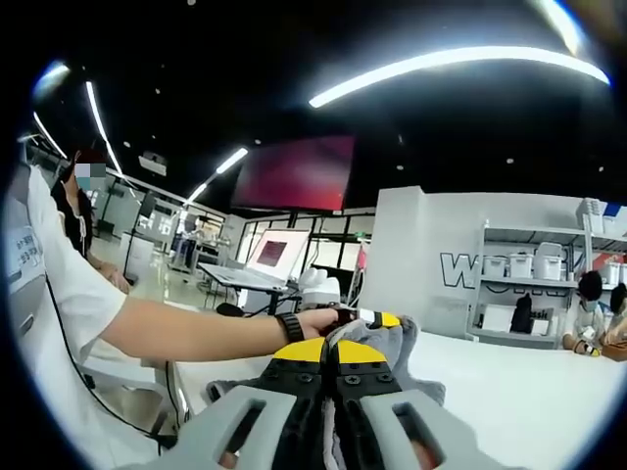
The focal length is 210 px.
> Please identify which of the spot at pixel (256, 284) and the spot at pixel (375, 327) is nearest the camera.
the spot at pixel (375, 327)
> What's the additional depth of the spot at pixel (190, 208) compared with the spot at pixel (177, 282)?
6.4 feet
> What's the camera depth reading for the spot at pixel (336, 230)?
15.0 feet
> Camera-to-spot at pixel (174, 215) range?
16.8 feet
